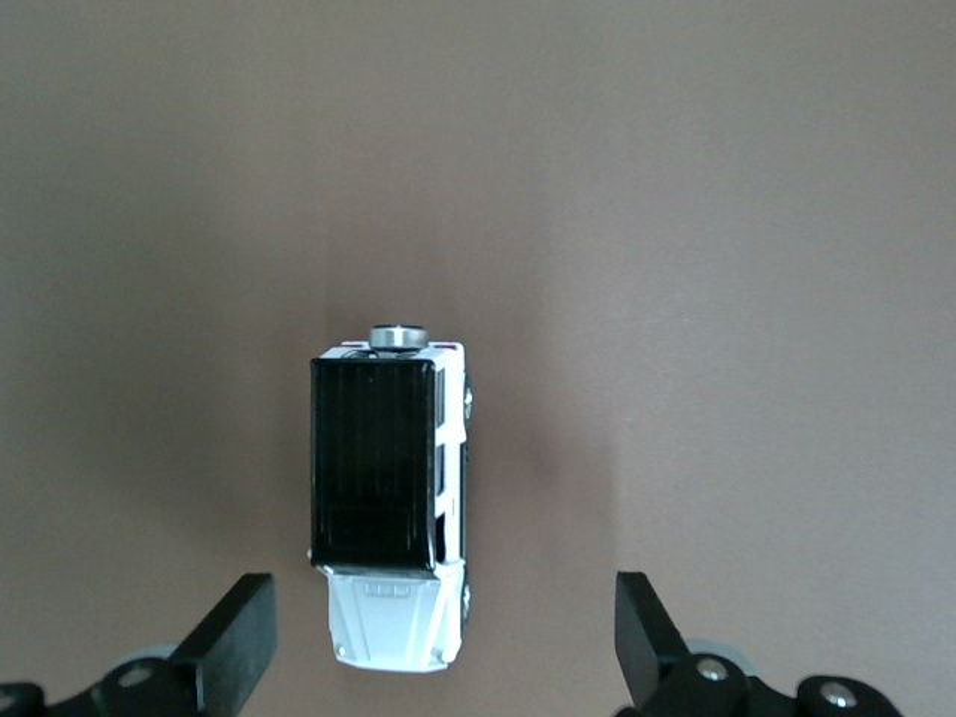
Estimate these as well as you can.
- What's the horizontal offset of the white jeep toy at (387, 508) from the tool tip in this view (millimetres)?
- 21 millimetres to the left
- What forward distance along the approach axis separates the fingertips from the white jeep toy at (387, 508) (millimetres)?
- 28 millimetres
